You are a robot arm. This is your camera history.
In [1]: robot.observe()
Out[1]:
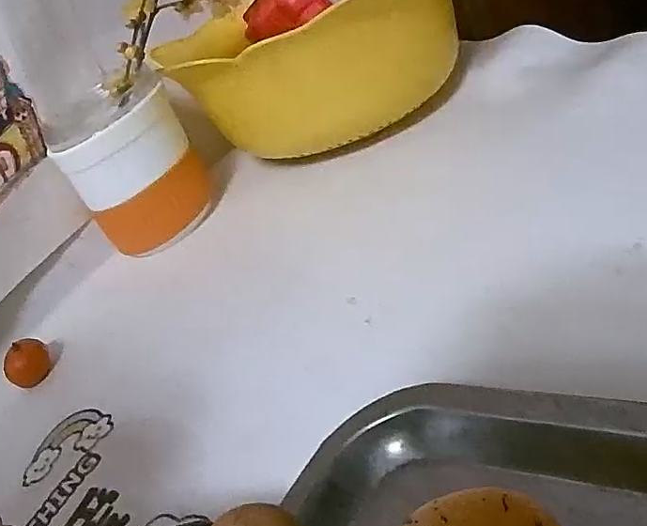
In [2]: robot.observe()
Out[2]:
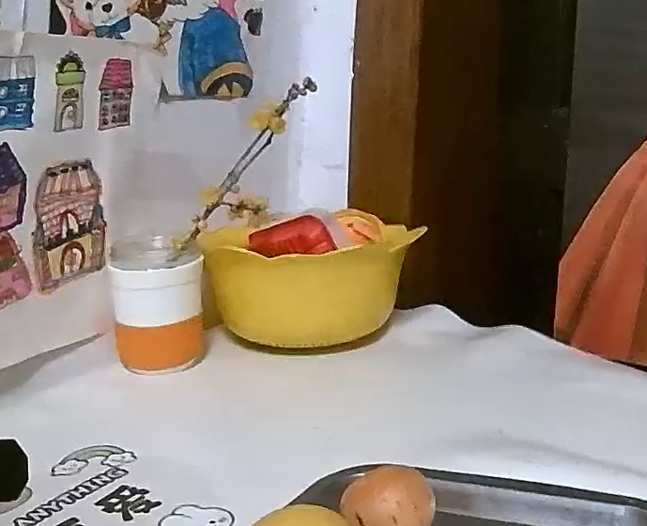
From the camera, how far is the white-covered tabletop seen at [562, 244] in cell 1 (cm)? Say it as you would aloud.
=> Twenty-nine centimetres.
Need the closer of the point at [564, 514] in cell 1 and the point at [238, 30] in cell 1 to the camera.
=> The point at [564, 514] in cell 1.
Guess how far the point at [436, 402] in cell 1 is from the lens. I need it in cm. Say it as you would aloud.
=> Twenty-two centimetres.
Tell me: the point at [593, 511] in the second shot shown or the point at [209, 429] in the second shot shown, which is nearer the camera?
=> The point at [593, 511] in the second shot shown.
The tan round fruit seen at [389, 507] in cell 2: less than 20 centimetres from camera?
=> Nope.
